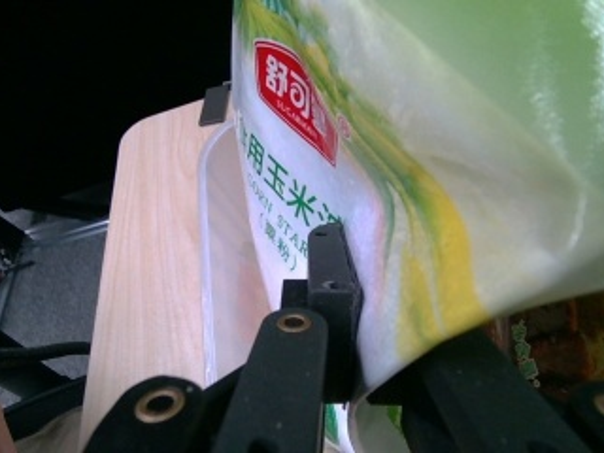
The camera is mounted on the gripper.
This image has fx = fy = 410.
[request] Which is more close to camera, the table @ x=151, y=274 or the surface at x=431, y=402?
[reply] The surface at x=431, y=402 is closest.
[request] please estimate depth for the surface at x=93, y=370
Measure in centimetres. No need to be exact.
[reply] Depth: 23 cm.
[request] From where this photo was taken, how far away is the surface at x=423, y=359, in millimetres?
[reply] Somewhere near 64 mm.
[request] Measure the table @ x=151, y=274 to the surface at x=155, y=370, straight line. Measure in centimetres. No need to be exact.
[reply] Somewhere around 6 cm.
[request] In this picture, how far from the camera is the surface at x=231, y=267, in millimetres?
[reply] About 158 mm.
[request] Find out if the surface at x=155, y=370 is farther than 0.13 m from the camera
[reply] yes
